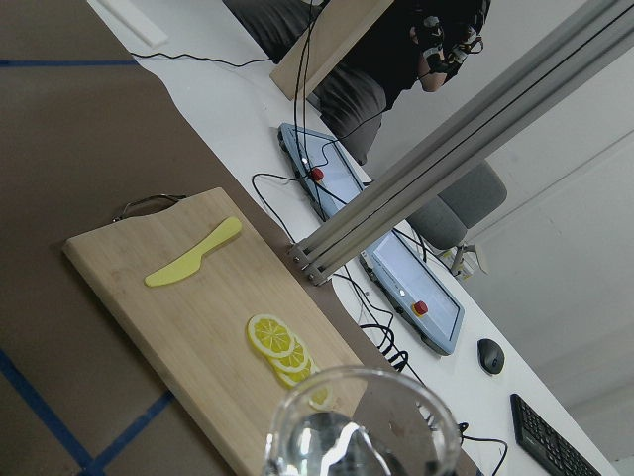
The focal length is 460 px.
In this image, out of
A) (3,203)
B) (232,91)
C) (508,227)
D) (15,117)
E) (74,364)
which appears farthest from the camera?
(508,227)

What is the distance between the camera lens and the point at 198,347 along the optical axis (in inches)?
17.79

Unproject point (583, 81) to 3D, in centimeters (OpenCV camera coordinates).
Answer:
(26.7, -15.6, 46.0)

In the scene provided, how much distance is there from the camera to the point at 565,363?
8.450 feet

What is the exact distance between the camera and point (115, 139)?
0.562 m

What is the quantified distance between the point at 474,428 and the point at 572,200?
172.5cm

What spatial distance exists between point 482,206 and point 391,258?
1172 millimetres

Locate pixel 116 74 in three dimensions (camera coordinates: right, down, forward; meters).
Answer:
(-0.279, -0.224, 0.634)

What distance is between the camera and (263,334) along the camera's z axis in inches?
20.11

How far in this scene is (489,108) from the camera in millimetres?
497

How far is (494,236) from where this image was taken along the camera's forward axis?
8.147 ft

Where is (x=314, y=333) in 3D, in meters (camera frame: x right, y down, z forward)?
(-0.005, 0.123, 0.580)

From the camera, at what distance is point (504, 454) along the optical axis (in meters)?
0.965

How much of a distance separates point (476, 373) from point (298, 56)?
915 millimetres

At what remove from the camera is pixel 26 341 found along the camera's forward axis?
36.5cm

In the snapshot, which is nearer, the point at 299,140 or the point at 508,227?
the point at 299,140

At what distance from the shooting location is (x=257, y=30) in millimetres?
1400

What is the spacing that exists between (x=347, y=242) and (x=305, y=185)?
424mm

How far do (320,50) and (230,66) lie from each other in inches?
9.41

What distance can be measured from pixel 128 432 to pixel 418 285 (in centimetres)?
80.5

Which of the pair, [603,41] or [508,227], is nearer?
[603,41]

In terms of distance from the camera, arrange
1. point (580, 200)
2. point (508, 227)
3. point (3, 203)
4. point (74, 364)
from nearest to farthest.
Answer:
point (74, 364) < point (3, 203) < point (580, 200) < point (508, 227)

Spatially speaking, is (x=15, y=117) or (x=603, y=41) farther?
(x=15, y=117)
